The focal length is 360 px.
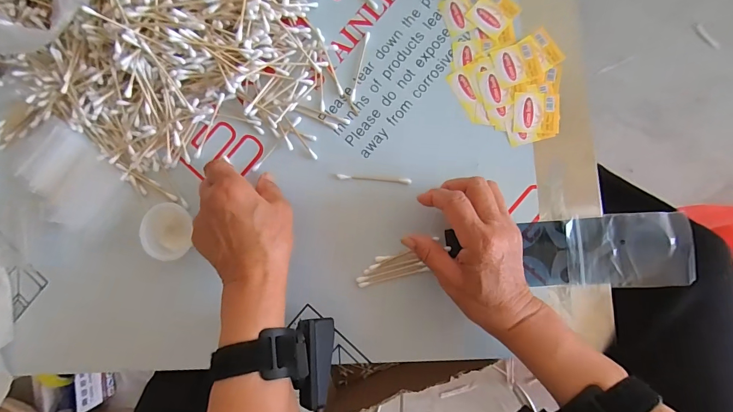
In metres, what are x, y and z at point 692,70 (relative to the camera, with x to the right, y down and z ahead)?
(0.697, -0.290, 0.764)

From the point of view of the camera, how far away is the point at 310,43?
0.371 meters

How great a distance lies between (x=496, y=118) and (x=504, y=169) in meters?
0.052

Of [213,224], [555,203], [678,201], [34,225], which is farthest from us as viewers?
[678,201]

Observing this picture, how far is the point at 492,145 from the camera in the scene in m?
0.353

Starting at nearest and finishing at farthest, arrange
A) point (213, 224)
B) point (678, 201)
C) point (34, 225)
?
1. point (213, 224)
2. point (34, 225)
3. point (678, 201)

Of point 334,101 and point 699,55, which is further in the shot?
point 699,55

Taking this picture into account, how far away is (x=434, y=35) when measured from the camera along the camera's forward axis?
0.365 meters

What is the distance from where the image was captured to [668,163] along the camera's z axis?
726 mm

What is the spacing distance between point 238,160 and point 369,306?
0.658 ft

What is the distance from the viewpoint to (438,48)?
1.192 ft

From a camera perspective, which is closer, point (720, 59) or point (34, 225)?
point (34, 225)

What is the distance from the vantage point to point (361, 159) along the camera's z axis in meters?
0.365

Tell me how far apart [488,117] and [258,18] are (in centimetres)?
24.2

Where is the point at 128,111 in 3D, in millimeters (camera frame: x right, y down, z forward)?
(-242, -96, 370)

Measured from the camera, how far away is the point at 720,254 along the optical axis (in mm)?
313

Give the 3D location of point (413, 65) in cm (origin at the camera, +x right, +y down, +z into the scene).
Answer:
(4.7, -14.3, 36.6)

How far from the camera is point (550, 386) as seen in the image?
10.40 inches

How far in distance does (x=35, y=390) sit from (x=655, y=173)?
1390mm

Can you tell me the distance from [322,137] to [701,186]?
2.815ft

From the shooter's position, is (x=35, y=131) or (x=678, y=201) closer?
(x=35, y=131)

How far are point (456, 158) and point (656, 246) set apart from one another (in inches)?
7.75

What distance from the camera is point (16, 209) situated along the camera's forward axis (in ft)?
1.277
